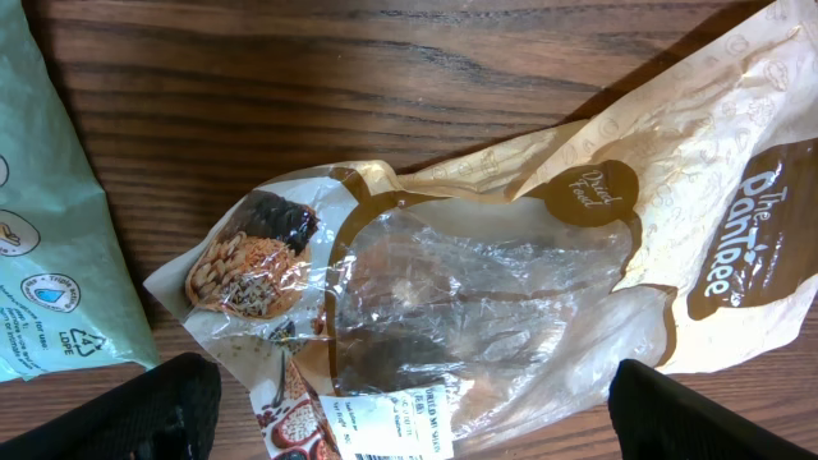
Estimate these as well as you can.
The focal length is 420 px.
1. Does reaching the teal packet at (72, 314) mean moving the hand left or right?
left
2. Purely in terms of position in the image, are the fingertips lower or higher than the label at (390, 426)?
Higher
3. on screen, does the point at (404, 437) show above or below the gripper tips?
Below
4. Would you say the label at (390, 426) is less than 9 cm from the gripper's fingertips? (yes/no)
Yes
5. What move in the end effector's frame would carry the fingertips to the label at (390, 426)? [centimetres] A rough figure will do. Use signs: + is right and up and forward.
[-1, -4, 2]
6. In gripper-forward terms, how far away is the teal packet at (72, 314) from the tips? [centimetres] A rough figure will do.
2
